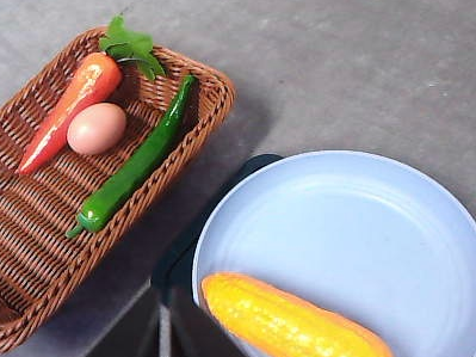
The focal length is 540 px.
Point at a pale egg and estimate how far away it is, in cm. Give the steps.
Location: (97, 128)
Edges: (68, 129), (125, 129)
Size in the image = 125 - 68 = 57 px
Actual size ≈ 5.3 cm
Depth = focal length · actual size / size in the image = 540 · 5.3 / 57 = 50.2 cm
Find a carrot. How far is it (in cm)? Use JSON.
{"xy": [67, 111], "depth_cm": 50.7}
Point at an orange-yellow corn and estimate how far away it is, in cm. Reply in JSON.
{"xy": [298, 338], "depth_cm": 34.2}
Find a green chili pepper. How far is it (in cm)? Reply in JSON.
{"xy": [135, 161], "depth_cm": 46.5}
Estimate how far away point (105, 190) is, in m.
0.450
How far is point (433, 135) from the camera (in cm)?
44.8
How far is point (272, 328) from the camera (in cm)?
35.1
